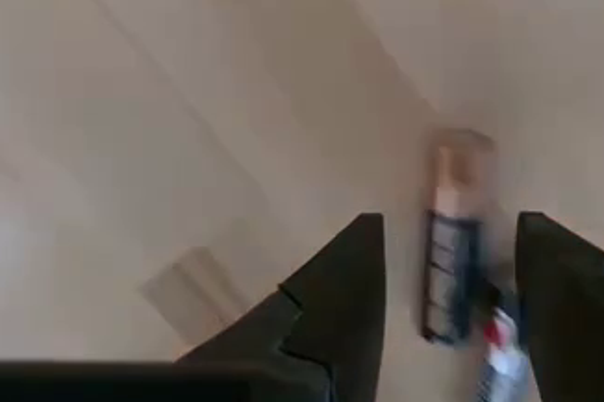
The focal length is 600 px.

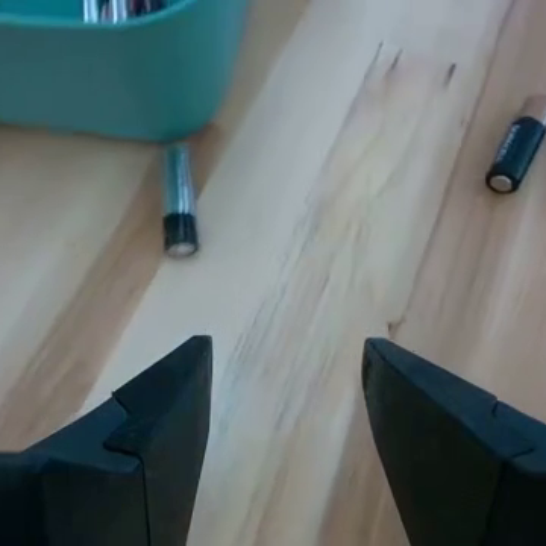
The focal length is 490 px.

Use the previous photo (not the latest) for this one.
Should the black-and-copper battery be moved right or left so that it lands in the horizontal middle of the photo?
Left.
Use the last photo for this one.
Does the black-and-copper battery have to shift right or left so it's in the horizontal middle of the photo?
Left.
